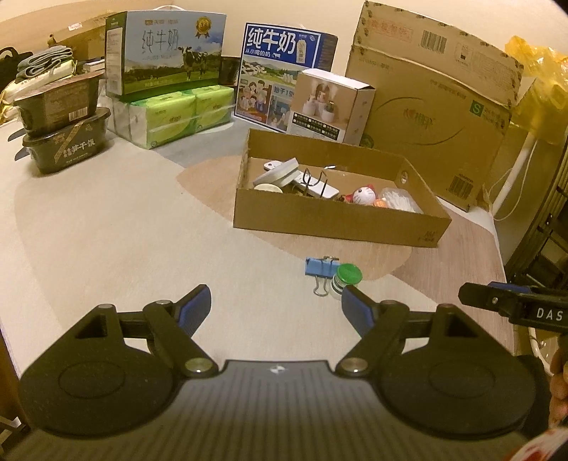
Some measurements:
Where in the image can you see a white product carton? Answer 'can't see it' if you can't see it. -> (329, 106)
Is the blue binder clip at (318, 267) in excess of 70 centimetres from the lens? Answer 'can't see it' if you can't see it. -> no
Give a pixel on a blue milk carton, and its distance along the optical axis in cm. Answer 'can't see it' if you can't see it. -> (280, 67), 56.8 centimetres
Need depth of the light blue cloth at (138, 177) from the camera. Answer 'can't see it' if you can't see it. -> can't see it
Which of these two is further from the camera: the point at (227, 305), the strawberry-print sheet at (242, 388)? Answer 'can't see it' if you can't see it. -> can't see it
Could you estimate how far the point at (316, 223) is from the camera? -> 35.5 centimetres
